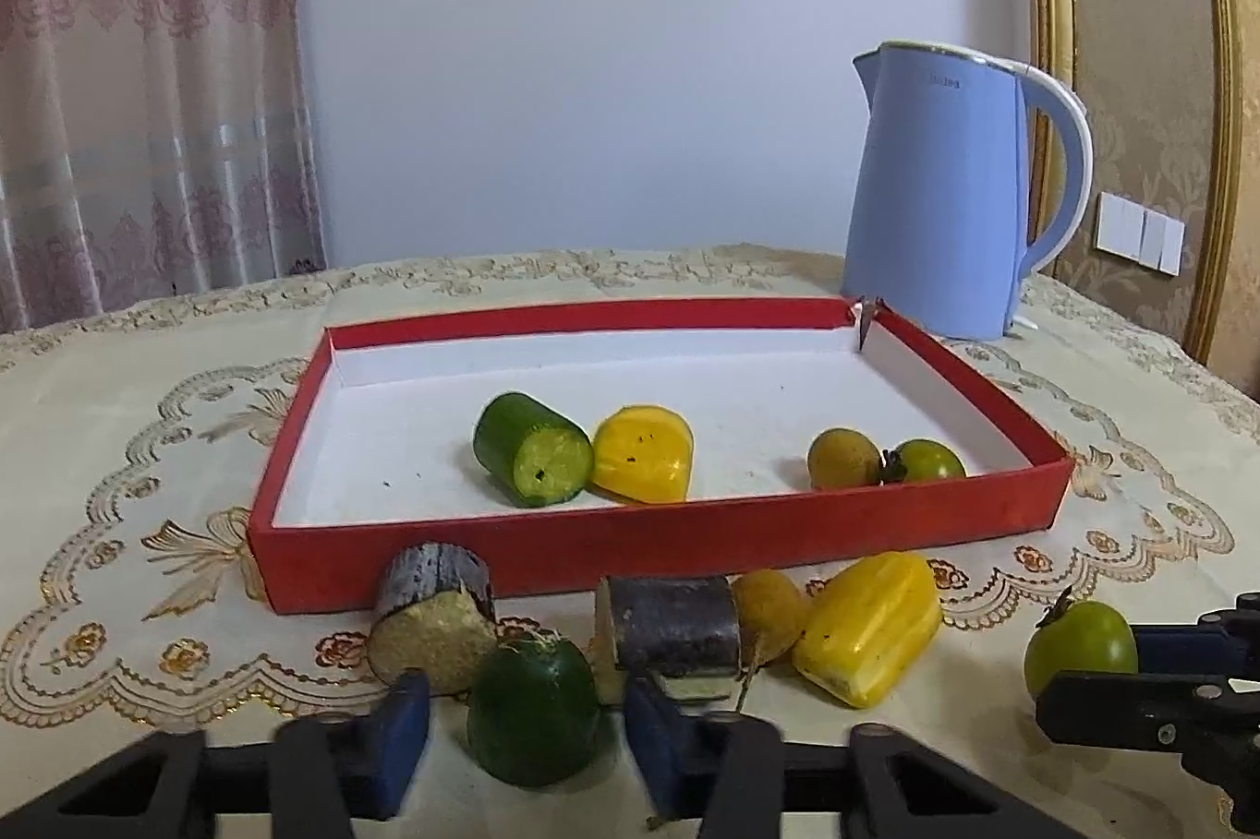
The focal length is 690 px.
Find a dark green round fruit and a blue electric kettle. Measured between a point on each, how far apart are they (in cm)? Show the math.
Dark green round fruit: at (535, 714), depth ≈ 15.0 cm
Blue electric kettle: at (936, 240), depth ≈ 42.4 cm
Offset in the image plane ≈ 39.7 cm
Depth offset = 42.4 - 15.0 = 27.4 cm
Total distance = √(offset in the image plane² + depth offset²) = √(39.7² + 27.4²) = 48.2 cm
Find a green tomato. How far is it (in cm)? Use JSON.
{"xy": [914, 461], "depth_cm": 22.8}
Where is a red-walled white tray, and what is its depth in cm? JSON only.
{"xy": [371, 469], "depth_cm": 28.8}
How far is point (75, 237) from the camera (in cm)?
74.1
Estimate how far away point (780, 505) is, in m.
0.205
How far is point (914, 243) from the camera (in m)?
0.435
